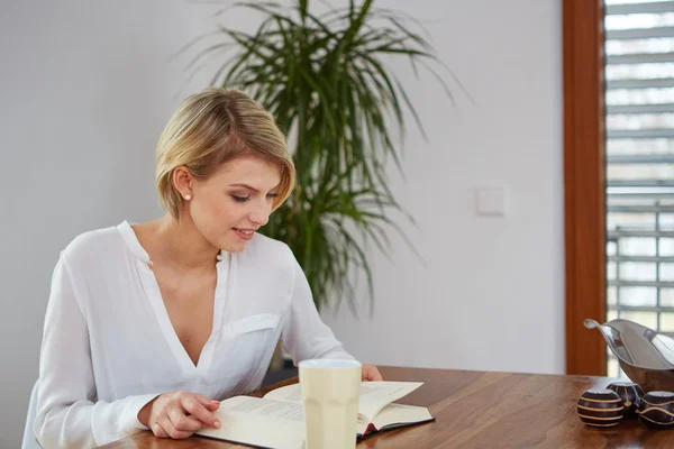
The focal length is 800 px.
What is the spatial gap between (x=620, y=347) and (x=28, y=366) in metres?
1.90

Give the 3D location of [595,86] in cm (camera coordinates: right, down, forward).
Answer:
(91, -49, 283)

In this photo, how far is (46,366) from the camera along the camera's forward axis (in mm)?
1438

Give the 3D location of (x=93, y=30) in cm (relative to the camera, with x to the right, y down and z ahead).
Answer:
(-84, -67, 276)

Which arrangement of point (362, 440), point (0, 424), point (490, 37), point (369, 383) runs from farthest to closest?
point (490, 37), point (0, 424), point (369, 383), point (362, 440)

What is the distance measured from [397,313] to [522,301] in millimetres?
484

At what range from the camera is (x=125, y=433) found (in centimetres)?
126

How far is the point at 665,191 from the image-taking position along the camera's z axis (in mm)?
2836

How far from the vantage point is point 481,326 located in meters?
3.01

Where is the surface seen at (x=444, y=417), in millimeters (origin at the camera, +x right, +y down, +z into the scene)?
(171, 308, 1280)

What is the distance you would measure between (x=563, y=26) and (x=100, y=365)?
2066mm

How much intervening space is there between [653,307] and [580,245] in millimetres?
340

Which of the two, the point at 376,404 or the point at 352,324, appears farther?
the point at 352,324

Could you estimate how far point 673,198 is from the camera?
9.27 feet

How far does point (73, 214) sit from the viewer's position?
105 inches

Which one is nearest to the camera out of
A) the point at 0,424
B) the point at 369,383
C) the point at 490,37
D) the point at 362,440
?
the point at 362,440

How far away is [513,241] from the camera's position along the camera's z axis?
2941 millimetres

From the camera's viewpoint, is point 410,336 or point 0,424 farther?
point 410,336

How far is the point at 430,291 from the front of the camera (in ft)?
10.1

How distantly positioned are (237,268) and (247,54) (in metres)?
1.15

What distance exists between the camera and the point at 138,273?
62.9 inches

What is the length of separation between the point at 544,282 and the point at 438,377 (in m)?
1.46

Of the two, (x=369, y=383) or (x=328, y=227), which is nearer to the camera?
(x=369, y=383)
